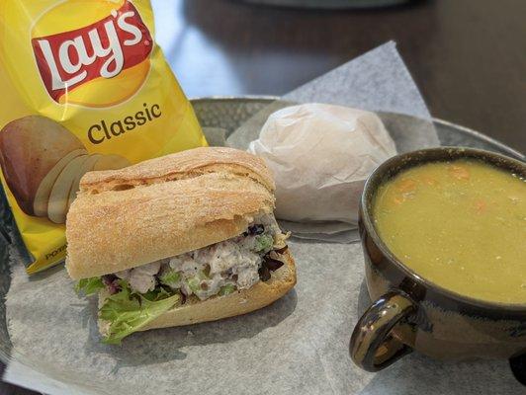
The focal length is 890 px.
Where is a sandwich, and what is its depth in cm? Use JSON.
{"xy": [177, 240], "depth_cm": 46.0}
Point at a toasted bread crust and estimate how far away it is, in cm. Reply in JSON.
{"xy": [163, 209], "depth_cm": 46.6}
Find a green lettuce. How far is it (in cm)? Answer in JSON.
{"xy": [132, 311], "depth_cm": 46.8}
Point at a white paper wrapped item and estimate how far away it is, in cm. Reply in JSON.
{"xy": [321, 159], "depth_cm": 53.7}
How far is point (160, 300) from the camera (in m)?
0.472
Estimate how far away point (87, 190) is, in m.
0.484
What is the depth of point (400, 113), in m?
0.594
